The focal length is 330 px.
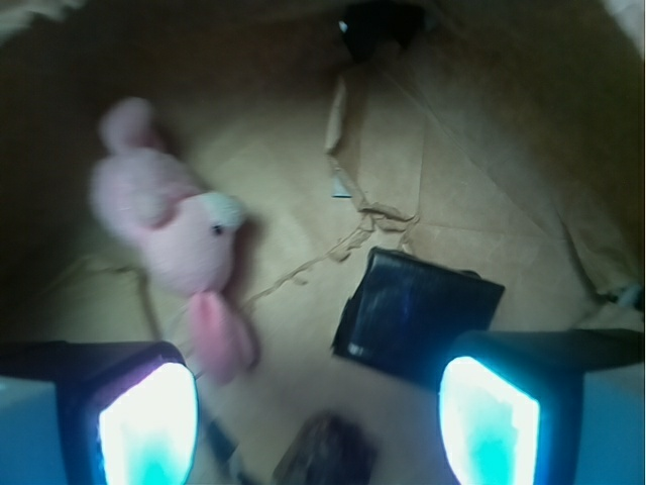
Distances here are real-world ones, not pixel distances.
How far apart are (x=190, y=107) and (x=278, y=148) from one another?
0.04 m

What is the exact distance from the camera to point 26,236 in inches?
5.51

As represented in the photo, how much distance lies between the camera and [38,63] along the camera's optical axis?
97 millimetres

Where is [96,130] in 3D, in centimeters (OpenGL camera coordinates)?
(-8.6, 4.7, -13.1)

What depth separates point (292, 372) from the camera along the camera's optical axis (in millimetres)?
134

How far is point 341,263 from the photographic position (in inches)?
5.65

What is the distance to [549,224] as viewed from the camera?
0.443 feet

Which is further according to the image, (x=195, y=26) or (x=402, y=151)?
(x=402, y=151)

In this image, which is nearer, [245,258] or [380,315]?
[380,315]

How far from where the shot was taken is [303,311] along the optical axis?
140 mm

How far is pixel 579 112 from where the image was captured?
108 mm

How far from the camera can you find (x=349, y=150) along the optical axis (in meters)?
0.15

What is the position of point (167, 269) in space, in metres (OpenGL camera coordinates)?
(-0.049, -0.008, -0.115)

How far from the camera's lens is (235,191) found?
15.4cm

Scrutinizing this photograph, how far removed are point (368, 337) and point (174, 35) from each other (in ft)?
0.43

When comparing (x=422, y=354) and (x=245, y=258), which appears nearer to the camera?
(x=422, y=354)

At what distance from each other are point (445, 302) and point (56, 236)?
0.17 m

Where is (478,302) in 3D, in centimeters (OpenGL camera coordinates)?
(5.7, -1.9, -10.9)

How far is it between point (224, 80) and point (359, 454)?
0.548ft

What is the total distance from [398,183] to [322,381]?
90mm

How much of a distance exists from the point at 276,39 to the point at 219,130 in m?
0.05
